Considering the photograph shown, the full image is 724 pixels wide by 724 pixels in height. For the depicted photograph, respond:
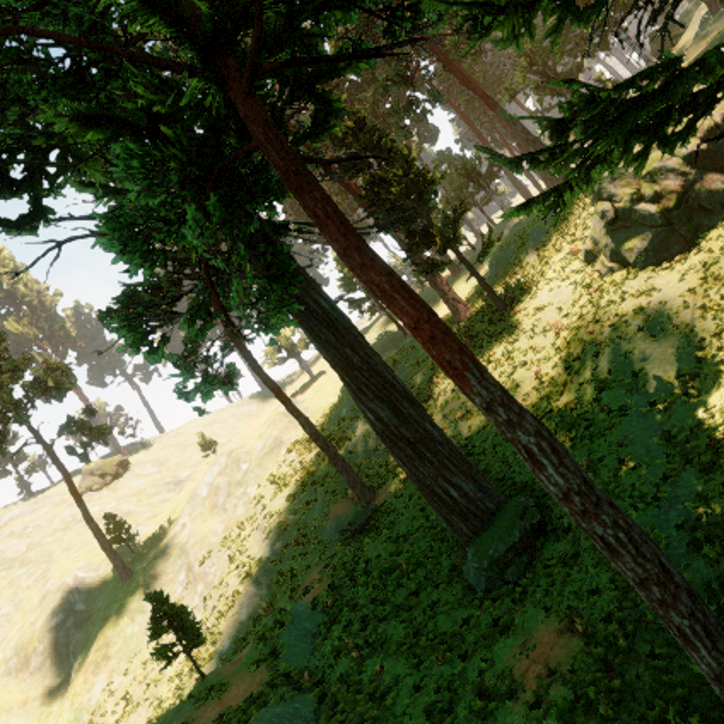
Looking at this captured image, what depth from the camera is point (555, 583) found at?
47.3 feet

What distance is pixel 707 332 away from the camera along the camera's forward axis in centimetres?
1645

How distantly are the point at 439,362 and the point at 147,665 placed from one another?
31.8m

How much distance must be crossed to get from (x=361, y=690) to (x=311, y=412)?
27591 mm

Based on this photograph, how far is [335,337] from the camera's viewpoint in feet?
56.0

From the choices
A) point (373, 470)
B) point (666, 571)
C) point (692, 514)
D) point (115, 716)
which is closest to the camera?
point (666, 571)

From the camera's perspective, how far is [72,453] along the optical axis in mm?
42544

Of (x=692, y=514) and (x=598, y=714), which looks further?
(x=692, y=514)

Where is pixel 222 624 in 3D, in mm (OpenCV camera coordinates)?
(-6642, 12679, 29685)

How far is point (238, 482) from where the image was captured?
1616 inches

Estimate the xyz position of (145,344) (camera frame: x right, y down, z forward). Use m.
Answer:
(-4.39, -0.47, 11.82)

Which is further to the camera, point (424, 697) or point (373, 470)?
point (373, 470)

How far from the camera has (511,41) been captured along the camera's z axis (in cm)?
773

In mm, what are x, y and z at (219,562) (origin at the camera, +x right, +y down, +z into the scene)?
(-8333, 11780, 35785)

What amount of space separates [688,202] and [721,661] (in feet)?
53.2

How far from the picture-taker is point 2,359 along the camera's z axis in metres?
39.3

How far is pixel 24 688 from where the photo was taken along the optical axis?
131 ft

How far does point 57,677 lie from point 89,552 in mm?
11723

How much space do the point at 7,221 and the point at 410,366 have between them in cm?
2243

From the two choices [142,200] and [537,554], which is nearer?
[142,200]

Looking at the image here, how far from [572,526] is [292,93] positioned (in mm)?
13939

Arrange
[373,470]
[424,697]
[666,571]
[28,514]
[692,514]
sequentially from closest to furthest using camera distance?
[666,571]
[692,514]
[424,697]
[373,470]
[28,514]

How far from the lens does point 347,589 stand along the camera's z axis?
21.4 metres
